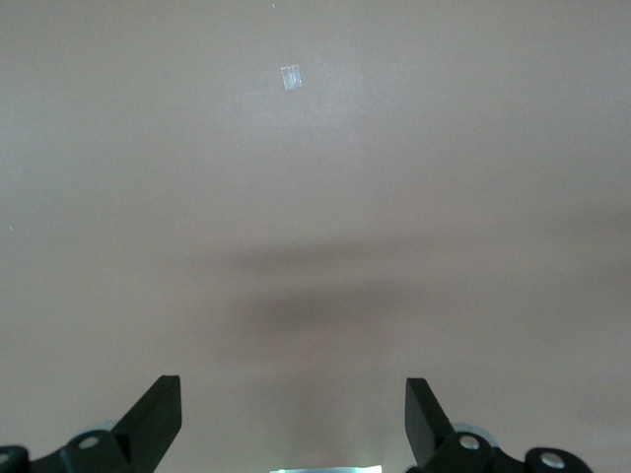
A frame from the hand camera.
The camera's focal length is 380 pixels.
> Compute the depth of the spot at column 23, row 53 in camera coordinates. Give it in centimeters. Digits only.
51.6
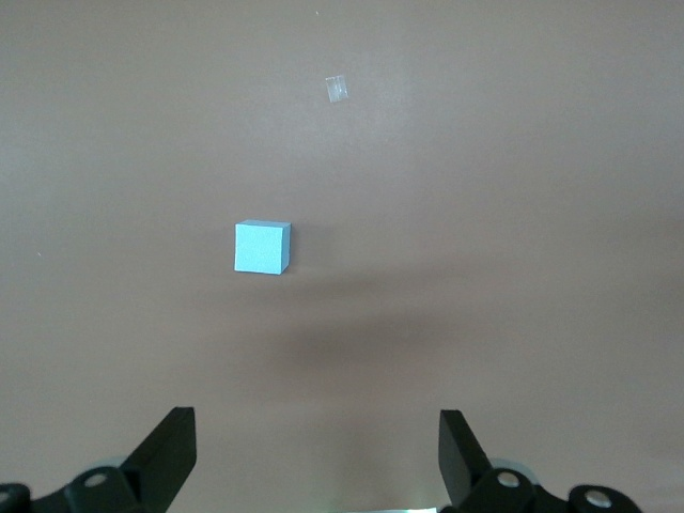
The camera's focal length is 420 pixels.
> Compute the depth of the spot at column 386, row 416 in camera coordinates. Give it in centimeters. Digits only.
62.3
